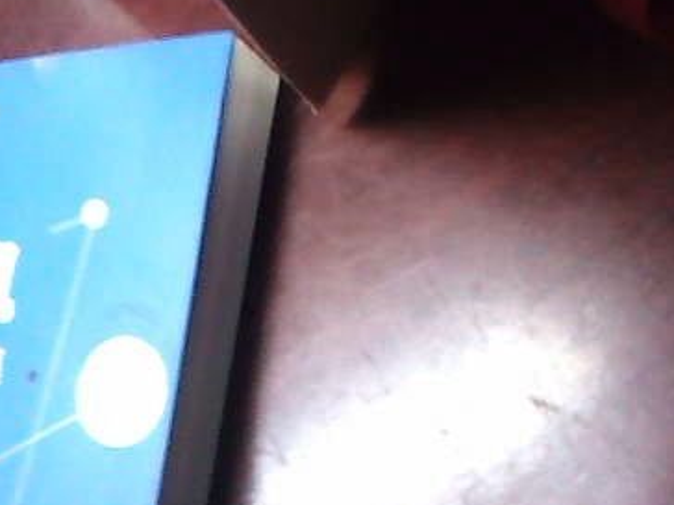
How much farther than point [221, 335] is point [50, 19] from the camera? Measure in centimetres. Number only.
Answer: 6.3
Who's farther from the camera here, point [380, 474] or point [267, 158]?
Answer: point [267, 158]
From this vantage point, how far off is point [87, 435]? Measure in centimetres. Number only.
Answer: 15.9
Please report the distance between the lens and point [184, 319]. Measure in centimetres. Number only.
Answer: 15.6
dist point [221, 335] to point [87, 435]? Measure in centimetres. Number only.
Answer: 3.2
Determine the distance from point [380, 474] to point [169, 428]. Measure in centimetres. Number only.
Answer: 3.9
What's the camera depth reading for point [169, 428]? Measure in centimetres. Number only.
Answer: 15.2
